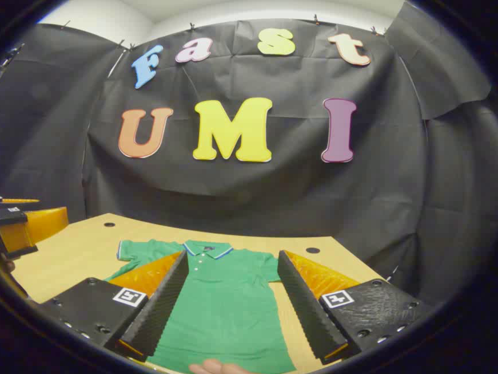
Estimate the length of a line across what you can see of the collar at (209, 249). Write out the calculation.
Real span ≈ 14.0 cm
Edge pixels: (185, 248), (230, 251)
Span in pixels = √((230 - 185)² + (251 - 248)²) = 45 px
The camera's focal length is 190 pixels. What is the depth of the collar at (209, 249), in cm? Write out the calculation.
Depth = focal length × real span / span in pixels = 190 × 14.0 / 45 = 59.1 cm
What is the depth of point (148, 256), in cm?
47.3
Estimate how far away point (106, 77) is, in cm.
81.3
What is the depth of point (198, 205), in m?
0.81
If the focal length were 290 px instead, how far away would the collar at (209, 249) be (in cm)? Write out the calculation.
Depth = focal length × real span / span in pixels = 290 × 14.0 / 45 = 90.2 cm
